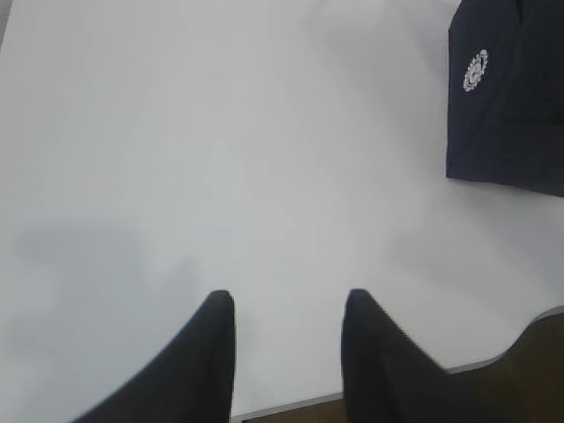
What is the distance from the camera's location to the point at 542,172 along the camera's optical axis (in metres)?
0.39

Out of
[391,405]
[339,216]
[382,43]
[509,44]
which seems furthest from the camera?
[382,43]

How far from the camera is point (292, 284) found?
37.7cm

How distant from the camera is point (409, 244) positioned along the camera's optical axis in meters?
0.39

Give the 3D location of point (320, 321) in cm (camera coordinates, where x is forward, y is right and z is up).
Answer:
(35.8, 2.7, -7.8)

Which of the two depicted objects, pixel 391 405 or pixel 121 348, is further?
pixel 121 348

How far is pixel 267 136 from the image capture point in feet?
1.55

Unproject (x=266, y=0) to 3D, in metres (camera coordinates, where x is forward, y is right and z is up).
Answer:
(0.614, -0.019, 0.263)

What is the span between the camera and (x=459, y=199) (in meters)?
0.41

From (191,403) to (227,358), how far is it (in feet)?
0.11

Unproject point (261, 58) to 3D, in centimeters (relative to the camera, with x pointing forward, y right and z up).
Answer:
(54.5, -2.2, 16.9)

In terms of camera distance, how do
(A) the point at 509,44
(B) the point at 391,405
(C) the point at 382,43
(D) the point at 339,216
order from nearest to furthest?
(B) the point at 391,405 < (A) the point at 509,44 < (D) the point at 339,216 < (C) the point at 382,43

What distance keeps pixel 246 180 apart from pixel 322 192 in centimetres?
6.9

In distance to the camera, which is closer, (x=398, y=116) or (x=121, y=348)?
(x=121, y=348)

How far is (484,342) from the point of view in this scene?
34.2 cm

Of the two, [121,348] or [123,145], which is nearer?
[121,348]

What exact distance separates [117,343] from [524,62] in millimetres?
331

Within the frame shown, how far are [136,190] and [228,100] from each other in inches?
5.37

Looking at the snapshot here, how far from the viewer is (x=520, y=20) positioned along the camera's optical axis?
315mm

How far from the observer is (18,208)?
44.2cm

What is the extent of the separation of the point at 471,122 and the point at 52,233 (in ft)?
1.15

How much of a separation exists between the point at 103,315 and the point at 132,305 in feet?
0.07

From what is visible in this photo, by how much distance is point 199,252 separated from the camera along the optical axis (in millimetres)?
400
